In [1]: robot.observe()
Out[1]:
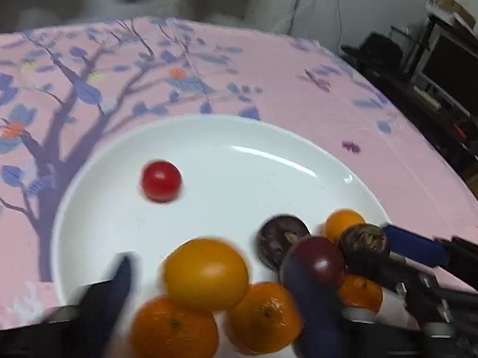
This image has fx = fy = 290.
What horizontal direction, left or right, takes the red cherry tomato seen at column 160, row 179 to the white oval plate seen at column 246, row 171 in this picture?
right
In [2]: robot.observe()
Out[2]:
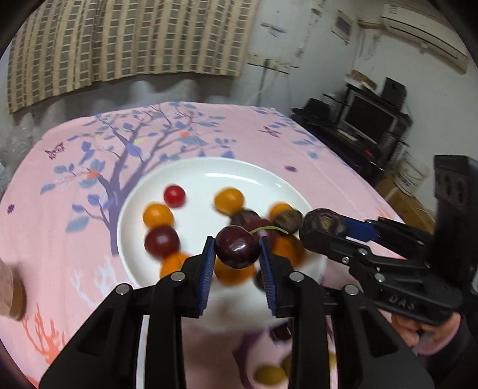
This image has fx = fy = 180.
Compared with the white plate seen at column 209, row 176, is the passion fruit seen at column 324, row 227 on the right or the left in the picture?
right
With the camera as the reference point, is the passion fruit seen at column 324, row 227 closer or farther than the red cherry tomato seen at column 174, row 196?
closer
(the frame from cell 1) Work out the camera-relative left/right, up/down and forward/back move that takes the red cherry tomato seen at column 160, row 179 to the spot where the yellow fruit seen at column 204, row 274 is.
1 inch to the right; 2 inches down; 3 inches back
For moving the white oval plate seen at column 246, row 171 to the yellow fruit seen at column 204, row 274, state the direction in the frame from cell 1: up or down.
down
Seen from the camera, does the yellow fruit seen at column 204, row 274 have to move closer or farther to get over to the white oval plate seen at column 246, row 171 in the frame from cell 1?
farther
